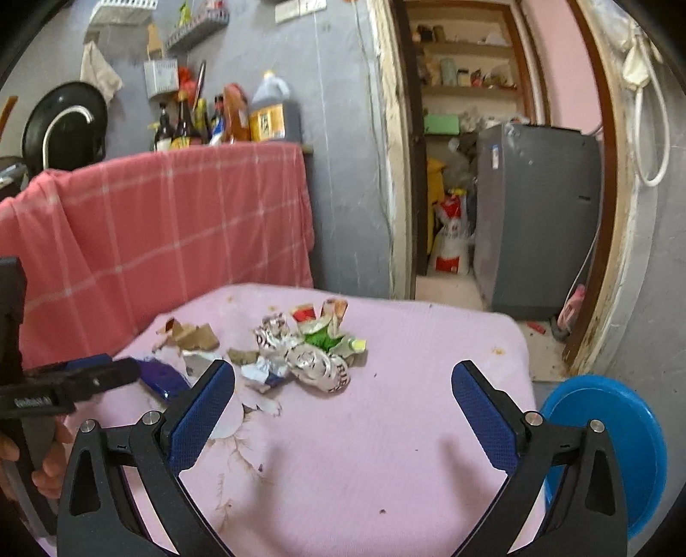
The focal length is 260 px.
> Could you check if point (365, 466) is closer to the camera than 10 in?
yes
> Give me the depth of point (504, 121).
Depth: 51.3 in.
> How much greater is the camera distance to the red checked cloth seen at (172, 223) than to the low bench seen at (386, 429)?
by 6.3 in
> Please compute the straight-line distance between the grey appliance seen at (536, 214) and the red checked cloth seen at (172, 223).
~44.0 in
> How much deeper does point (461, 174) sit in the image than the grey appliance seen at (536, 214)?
It's 23.2 in farther away.
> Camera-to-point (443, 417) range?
Roughly 6.3 in from the viewpoint.
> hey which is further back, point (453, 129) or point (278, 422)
Point (453, 129) is more distant.
